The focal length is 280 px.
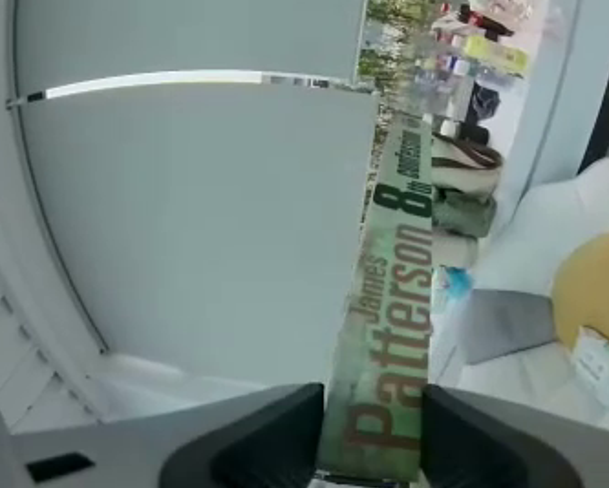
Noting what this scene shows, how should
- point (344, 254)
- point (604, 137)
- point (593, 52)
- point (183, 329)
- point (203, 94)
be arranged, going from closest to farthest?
point (593, 52)
point (604, 137)
point (203, 94)
point (344, 254)
point (183, 329)

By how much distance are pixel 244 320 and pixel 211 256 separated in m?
0.390

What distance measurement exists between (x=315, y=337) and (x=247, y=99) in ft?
3.740

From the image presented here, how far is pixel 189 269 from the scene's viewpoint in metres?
1.344

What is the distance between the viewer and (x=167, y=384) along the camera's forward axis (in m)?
1.927

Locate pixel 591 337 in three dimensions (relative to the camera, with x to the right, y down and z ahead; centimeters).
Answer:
(63.8, 21.8, 38.9)

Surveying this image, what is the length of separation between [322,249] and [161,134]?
777mm

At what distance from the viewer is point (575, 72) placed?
458mm

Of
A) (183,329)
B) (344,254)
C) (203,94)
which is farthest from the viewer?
(183,329)

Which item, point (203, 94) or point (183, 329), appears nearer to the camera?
point (203, 94)

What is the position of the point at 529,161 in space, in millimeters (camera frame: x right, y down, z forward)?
(641, -255, 614)

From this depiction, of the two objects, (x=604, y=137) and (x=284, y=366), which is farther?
(x=284, y=366)

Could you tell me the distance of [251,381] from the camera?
1.747m

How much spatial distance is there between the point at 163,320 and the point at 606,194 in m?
1.989

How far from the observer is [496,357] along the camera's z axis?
2.078 feet

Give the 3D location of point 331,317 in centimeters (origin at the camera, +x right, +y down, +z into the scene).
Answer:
(12.7, 36.2, 133.5)

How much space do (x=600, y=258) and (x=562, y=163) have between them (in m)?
0.368

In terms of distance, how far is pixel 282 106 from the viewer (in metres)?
0.895

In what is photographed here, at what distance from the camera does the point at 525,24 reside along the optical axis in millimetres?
486

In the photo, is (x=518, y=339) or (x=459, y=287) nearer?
(x=518, y=339)

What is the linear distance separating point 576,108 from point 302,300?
130.3 centimetres

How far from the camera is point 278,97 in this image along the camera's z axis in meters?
0.882

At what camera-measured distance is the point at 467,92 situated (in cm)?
81.1
